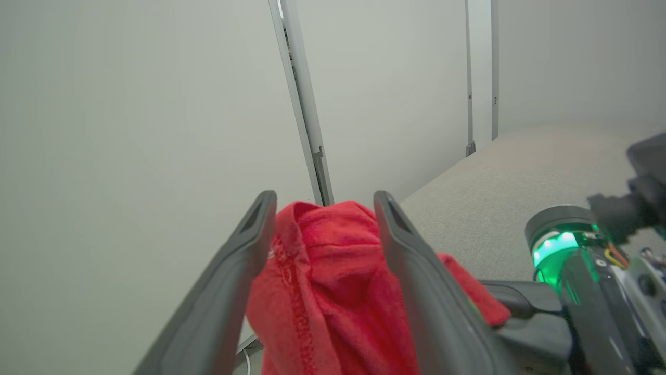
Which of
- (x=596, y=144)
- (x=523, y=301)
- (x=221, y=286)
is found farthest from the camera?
(x=596, y=144)

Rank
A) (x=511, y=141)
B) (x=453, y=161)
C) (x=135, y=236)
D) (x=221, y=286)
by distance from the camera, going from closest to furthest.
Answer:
(x=221, y=286)
(x=135, y=236)
(x=511, y=141)
(x=453, y=161)

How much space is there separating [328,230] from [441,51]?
4.203ft

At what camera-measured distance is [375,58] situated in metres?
0.858

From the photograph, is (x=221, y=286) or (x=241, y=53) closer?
(x=221, y=286)

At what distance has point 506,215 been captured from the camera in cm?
48.1

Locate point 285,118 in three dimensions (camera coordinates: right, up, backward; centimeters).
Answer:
(-12.5, 16.4, -67.3)

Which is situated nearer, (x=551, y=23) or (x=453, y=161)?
(x=551, y=23)

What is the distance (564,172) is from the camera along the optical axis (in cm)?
58.6

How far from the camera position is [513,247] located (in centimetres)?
40.8

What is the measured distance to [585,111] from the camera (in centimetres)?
102.3

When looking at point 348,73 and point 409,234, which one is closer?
point 409,234

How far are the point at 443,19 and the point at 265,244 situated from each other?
4.447 feet

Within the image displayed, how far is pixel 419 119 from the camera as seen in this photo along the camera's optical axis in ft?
3.589

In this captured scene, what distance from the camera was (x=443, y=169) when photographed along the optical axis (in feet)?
4.314

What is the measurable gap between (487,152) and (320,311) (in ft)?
2.919

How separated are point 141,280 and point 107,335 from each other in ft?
0.389

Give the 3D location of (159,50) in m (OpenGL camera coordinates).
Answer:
(-0.332, 0.248, -0.472)

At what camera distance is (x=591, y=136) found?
2.508 ft

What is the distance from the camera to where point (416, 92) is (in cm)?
105.2

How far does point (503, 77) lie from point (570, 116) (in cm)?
35.3

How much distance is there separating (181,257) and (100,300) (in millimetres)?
156

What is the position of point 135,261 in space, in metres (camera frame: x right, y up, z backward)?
(-0.395, -0.163, -0.492)
